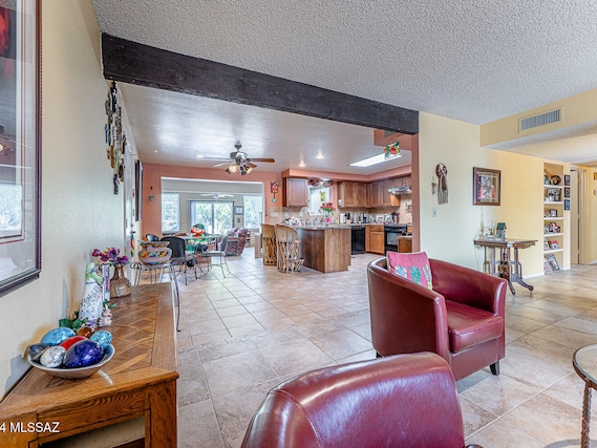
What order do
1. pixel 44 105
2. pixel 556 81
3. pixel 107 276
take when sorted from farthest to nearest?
pixel 556 81, pixel 107 276, pixel 44 105

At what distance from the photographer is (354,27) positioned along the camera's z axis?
2015mm

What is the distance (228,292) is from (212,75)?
9.63ft

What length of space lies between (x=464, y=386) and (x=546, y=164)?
557 cm

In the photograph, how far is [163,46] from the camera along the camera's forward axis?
2265 millimetres

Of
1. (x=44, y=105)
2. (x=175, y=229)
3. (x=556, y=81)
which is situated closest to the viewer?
(x=44, y=105)

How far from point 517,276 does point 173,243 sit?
5.33m

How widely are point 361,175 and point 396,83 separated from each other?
18.6 ft

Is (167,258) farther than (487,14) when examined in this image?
Yes

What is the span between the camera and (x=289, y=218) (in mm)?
8051

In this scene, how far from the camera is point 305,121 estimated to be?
389 centimetres

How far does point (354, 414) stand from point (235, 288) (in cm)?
400

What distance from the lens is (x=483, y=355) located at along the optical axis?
1.83 m

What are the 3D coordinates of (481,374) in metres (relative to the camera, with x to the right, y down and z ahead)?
(1.30, 1.07, 1.99)

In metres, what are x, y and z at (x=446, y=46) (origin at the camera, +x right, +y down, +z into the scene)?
(1.18, -1.41, 2.22)

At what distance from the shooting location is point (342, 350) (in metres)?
2.33

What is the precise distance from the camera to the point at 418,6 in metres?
1.81

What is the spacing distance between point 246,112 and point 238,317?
8.17ft

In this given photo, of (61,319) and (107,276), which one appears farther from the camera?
(107,276)

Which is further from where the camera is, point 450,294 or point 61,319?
point 450,294

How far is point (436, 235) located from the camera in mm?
3777

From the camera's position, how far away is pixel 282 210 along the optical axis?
802 centimetres

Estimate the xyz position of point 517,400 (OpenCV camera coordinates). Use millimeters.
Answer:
(1321, 1062, 1674)
